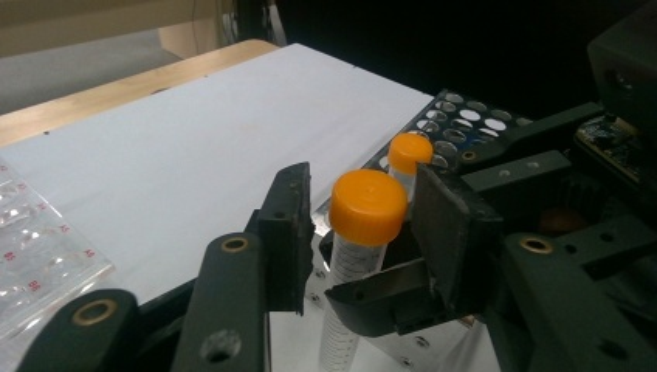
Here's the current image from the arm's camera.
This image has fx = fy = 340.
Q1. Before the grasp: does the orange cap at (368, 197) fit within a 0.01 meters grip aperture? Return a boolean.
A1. false

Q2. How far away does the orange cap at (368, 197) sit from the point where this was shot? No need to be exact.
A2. 9 centimeters

